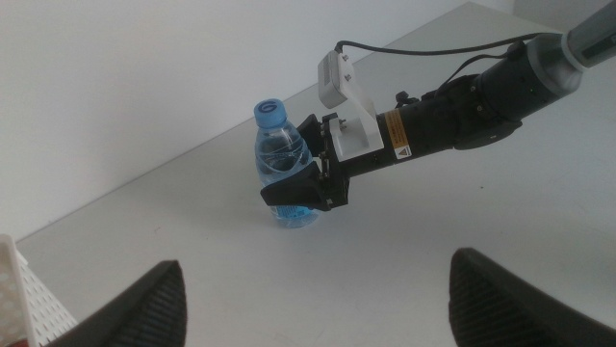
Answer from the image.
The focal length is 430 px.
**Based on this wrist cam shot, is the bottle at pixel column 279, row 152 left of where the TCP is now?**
yes

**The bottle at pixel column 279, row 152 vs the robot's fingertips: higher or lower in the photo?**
higher

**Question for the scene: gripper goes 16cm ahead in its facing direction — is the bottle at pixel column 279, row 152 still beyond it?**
yes

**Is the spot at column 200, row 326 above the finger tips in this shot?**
no

